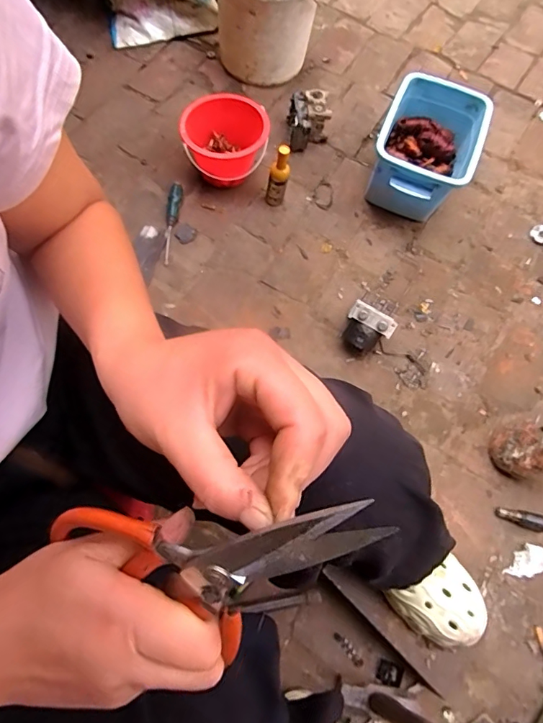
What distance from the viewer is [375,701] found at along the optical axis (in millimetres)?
657

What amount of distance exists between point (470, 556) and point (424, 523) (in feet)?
1.85

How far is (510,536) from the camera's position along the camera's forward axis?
0.81 metres

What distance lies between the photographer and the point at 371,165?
3.566ft

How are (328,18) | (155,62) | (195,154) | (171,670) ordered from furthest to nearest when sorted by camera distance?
(328,18) > (155,62) > (195,154) > (171,670)

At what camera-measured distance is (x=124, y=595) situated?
0.22 meters

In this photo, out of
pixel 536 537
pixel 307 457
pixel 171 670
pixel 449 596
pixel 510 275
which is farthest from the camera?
pixel 510 275

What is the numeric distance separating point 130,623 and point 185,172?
99.3 centimetres

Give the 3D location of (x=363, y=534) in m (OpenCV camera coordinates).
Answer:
(0.030, 0.059, 0.163)

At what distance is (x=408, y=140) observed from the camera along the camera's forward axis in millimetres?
1022

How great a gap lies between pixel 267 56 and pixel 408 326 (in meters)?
0.74

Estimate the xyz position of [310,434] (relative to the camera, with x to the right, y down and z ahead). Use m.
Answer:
(0.015, 0.029, 0.185)

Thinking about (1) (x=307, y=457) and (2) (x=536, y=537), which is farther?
(2) (x=536, y=537)

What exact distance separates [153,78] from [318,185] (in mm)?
536

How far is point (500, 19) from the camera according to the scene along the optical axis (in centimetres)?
133.1

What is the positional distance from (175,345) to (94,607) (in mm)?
126

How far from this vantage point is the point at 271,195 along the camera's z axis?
982mm

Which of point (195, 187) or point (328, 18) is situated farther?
point (328, 18)

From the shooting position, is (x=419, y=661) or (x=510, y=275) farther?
(x=510, y=275)

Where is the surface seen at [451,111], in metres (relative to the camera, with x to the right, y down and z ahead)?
(0.396, -0.558, 1.001)

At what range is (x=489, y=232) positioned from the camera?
103.6cm

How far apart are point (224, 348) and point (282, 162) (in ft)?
2.68

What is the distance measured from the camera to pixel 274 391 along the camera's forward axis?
189mm
